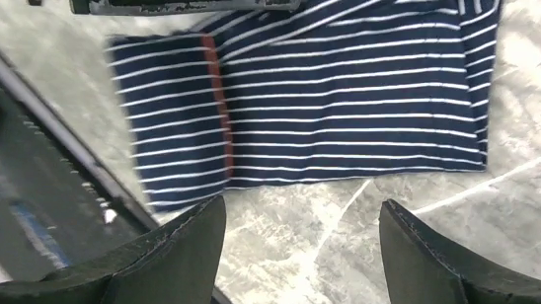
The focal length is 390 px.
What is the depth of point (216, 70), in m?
0.21
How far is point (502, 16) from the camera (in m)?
0.17
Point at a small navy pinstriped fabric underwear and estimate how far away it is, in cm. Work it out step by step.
Position in the image: (366, 82)
Edges: (118, 91), (494, 42)
Apparent size = sqrt((494 - 118)**2 + (91 - 42)**2) = 379 px
Real size ~ 18.8 cm
Distance from the camera = focal length * real size / apparent size = 390 * 18.8 / 379 = 19.3 cm
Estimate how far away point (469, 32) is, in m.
0.17
